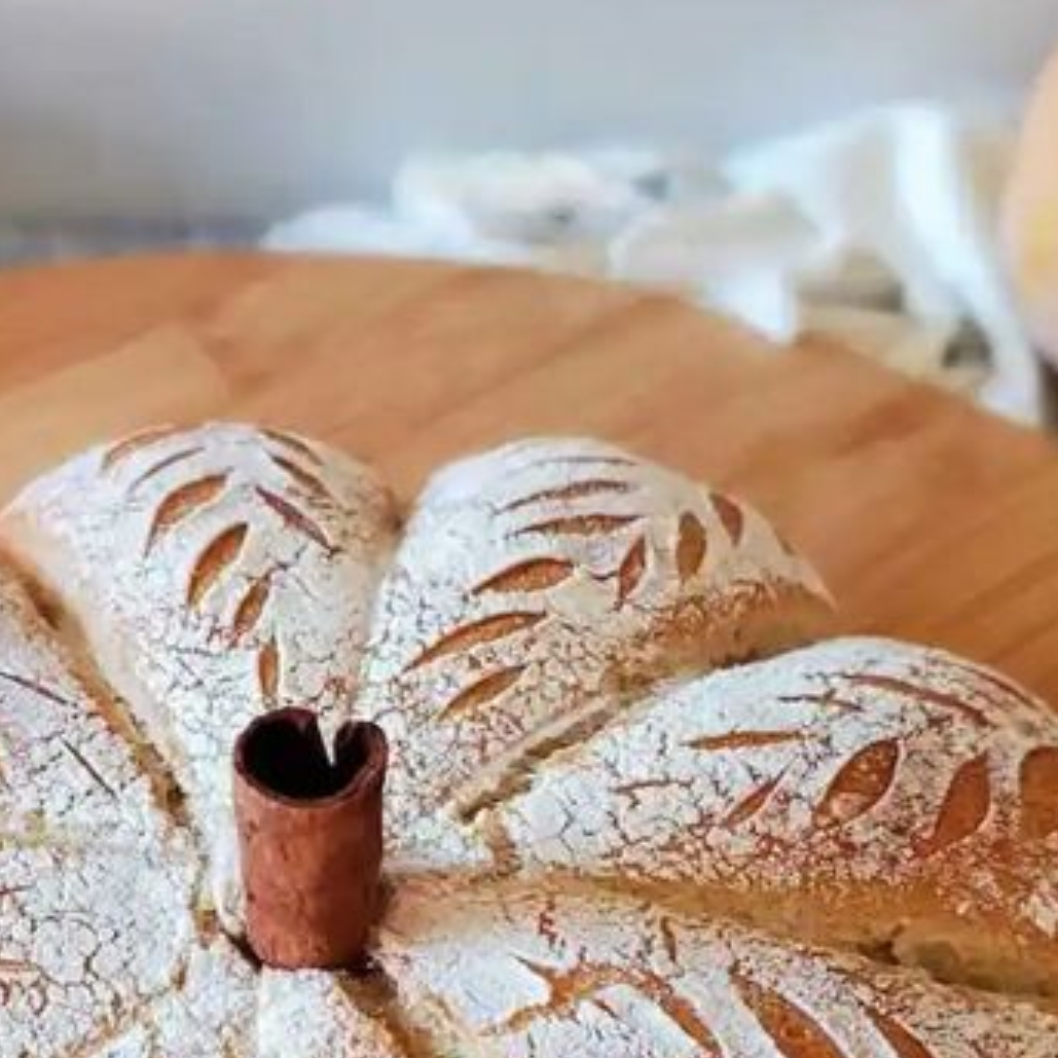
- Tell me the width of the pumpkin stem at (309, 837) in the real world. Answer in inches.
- 0.6 inches
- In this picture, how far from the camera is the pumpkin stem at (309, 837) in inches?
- 16.3 inches
